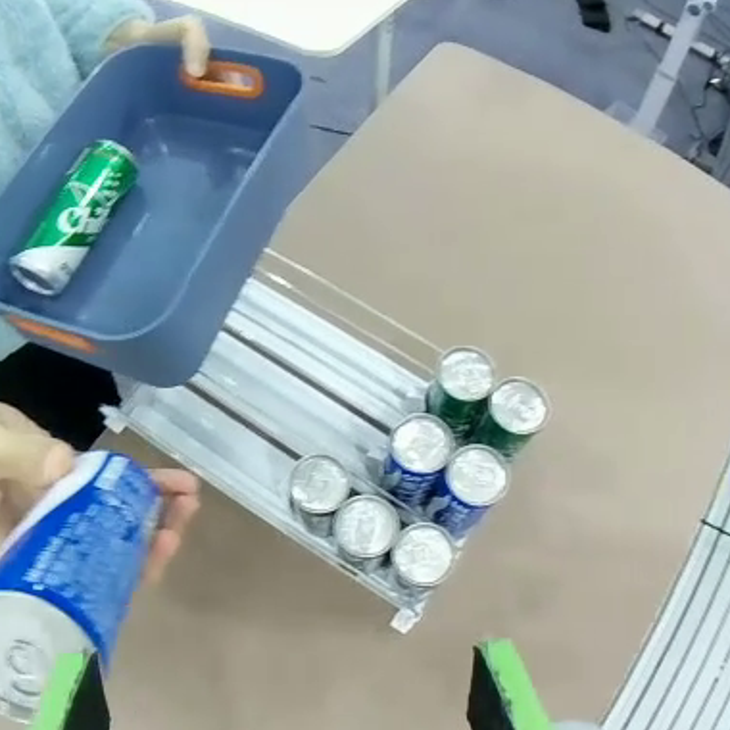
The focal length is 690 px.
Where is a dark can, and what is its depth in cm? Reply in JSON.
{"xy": [460, 390], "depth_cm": 57.3}
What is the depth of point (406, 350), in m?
0.739
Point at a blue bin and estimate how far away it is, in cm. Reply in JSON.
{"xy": [216, 141], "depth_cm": 59.3}
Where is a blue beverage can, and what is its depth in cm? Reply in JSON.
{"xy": [475, 475], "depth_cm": 54.6}
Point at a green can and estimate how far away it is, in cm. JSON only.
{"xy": [100, 179], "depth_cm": 52.9}
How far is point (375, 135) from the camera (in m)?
0.845
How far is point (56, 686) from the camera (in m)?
0.124
